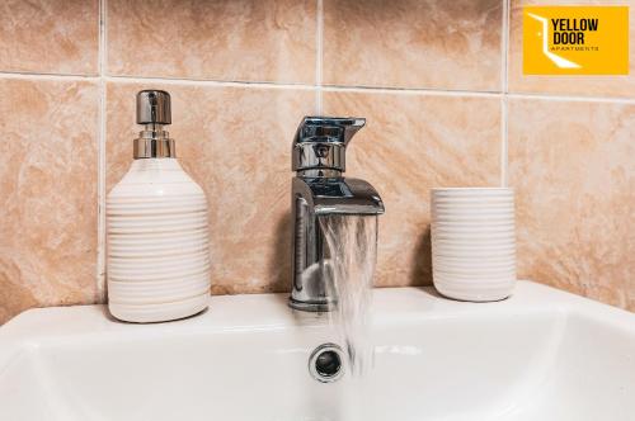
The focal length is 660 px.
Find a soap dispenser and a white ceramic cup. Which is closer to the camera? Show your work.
Soap dispenser: at (158, 227), depth ≈ 51.5 cm
White ceramic cup: at (474, 242), depth ≈ 57.6 cm
Compare the depths: 51.5 < 57.6
Closer to the camera: soap dispenser
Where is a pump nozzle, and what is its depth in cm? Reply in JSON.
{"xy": [154, 124], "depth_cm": 53.2}
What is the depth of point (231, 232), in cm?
61.6
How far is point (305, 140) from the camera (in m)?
0.541
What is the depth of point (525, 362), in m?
0.563
